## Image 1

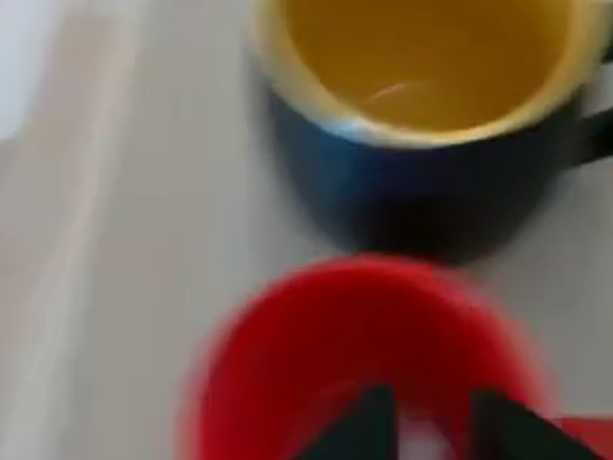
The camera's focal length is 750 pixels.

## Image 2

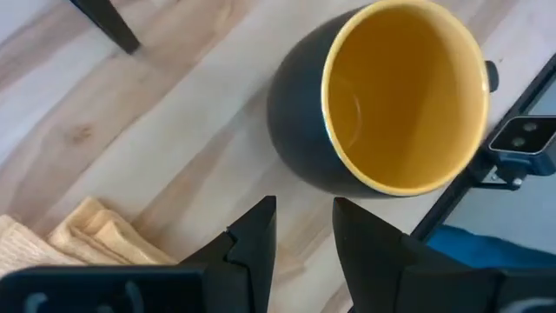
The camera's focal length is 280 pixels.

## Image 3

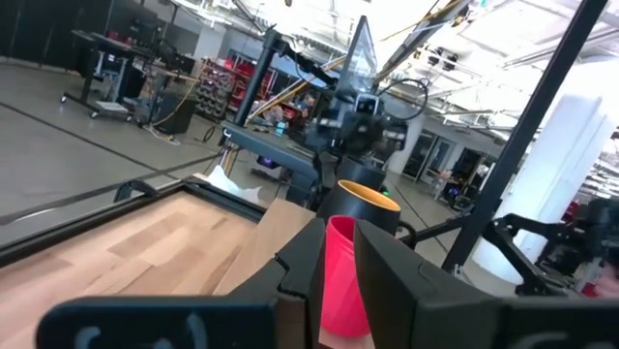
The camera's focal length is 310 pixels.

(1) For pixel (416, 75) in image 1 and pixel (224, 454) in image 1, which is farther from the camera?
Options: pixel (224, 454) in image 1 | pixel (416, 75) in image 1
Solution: pixel (416, 75) in image 1
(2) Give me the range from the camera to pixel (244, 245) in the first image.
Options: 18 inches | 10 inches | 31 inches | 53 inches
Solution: 18 inches
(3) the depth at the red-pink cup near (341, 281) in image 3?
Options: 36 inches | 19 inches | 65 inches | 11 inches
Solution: 11 inches
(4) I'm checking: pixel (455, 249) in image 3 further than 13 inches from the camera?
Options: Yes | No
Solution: Yes
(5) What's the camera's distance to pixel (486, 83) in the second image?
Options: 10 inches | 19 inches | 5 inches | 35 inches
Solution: 5 inches
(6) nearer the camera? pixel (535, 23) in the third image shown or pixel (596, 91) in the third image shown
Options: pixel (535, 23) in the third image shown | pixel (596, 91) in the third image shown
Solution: pixel (596, 91) in the third image shown
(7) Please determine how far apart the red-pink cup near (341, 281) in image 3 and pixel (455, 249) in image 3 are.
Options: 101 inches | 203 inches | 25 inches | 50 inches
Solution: 25 inches
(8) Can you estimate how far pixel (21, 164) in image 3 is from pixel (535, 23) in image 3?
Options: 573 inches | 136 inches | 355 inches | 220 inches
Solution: 220 inches
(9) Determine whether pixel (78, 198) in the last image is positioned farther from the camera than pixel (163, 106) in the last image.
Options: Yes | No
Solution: No
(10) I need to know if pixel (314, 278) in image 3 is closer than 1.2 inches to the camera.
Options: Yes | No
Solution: No
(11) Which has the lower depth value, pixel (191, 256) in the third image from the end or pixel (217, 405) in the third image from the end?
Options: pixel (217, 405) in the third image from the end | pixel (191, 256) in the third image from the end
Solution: pixel (217, 405) in the third image from the end
